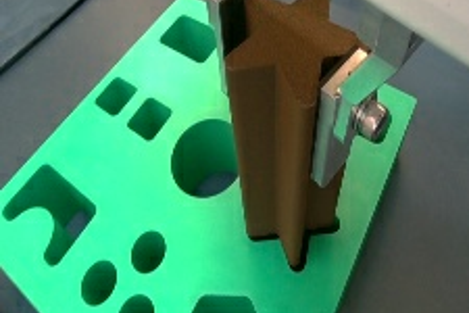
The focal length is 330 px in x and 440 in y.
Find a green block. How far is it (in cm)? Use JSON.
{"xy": [107, 232], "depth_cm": 20.7}
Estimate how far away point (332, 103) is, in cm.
11.1
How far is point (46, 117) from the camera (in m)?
0.33
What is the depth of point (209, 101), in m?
0.25
